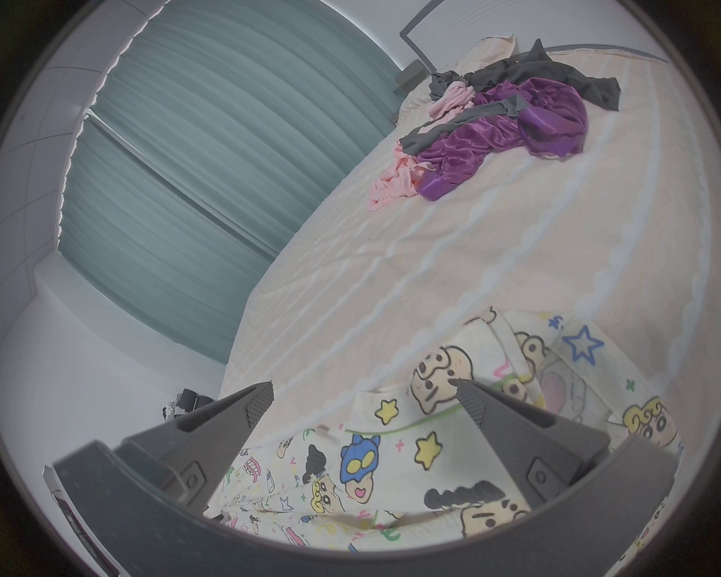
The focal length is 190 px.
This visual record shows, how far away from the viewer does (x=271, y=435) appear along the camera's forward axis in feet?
0.859

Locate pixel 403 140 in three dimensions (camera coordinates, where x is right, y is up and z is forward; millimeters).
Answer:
(89, 302, 333)

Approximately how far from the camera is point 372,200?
438 millimetres

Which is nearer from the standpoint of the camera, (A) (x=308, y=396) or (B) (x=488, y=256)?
(B) (x=488, y=256)

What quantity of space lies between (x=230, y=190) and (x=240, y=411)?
5.271 ft

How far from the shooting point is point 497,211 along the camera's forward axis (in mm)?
181

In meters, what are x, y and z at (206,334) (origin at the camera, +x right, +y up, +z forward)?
(-1.670, -0.498, 1.751)

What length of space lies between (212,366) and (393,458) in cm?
261.4

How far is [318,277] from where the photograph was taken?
0.449m

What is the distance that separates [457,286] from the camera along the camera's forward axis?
0.586 ft

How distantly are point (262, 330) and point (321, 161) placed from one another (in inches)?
48.76

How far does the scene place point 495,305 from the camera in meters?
0.141

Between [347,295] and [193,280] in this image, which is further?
[193,280]

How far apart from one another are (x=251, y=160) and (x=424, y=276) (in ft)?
4.936

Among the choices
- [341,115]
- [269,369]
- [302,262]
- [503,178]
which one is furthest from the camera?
[341,115]

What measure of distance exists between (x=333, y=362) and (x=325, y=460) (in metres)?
0.124

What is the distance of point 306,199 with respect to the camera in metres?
1.357

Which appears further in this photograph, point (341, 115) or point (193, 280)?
point (193, 280)

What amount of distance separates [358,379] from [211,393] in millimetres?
2400

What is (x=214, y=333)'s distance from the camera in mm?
1774

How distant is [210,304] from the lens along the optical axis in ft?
5.278

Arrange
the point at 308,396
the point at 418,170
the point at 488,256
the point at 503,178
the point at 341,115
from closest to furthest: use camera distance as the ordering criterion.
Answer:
the point at 488,256
the point at 503,178
the point at 308,396
the point at 418,170
the point at 341,115

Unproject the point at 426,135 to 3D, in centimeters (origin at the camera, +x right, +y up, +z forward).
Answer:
(12.1, 28.0, 28.7)
